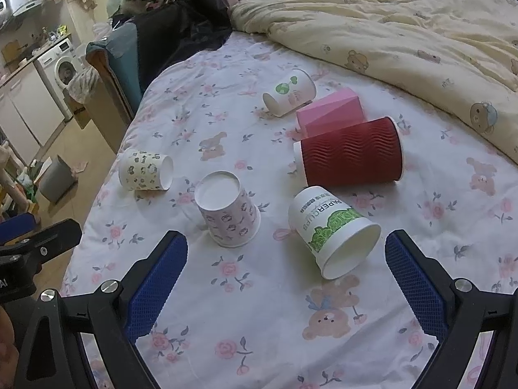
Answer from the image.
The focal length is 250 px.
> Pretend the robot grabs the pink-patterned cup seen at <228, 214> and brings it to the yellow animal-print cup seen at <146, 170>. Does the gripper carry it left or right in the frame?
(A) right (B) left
B
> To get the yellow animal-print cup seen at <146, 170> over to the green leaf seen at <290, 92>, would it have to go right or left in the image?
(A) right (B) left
A
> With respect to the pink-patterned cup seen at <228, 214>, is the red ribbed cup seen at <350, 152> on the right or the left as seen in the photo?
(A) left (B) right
B
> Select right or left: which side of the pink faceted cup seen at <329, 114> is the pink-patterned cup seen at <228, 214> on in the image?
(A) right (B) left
B
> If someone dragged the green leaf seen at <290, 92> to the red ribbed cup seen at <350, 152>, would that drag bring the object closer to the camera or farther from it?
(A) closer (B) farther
A
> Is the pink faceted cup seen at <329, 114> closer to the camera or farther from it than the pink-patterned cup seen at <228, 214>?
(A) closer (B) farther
B
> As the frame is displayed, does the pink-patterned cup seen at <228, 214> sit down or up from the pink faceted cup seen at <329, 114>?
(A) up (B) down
B
